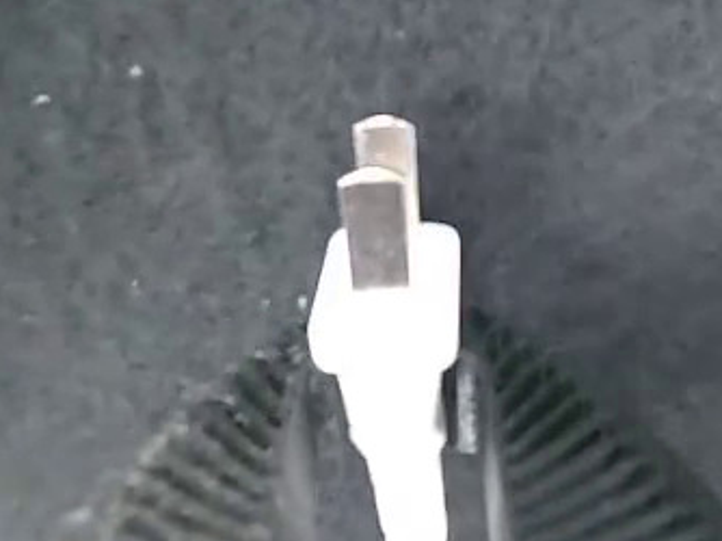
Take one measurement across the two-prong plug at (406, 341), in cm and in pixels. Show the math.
Real size ≈ 1.6 cm
Opposite edges: (310, 341), (459, 341)
Size in pixels = 459 − 310 = 149 px
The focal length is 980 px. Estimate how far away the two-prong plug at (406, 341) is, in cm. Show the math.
Depth = focal length × real size ÷ size in pixels = 980 × 1.6 ÷ 149 = 10.5 cm
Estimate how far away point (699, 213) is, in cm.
11.8
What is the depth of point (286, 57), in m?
0.11
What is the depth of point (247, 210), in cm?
11.9
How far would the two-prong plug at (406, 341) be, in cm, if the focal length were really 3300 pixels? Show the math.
Depth = focal length × real size ÷ size in pixels = 3300 × 1.6 ÷ 149 = 35.4 cm
